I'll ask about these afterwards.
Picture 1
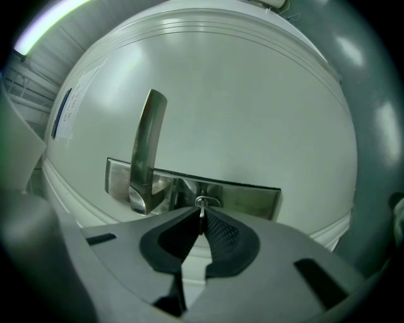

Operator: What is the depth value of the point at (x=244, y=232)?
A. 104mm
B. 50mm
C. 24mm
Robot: B.
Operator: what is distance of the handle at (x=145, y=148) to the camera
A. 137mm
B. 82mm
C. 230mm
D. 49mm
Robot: B.
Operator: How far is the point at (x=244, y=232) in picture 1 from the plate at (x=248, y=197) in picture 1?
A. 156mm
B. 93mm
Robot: B.
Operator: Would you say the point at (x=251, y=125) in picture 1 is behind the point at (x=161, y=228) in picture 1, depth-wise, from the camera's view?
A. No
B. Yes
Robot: B.
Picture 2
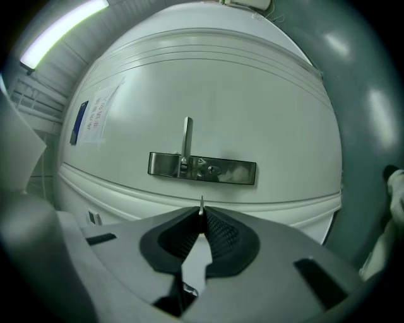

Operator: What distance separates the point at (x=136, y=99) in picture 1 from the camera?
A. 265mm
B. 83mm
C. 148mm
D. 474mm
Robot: C.
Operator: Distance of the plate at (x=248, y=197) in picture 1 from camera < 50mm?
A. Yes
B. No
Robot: B.
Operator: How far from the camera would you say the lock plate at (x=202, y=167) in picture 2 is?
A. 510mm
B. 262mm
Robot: B.
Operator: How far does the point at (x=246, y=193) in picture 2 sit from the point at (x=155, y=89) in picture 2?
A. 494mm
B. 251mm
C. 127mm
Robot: A.
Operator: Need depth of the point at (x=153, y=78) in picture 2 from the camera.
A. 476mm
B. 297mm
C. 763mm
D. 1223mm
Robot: B.
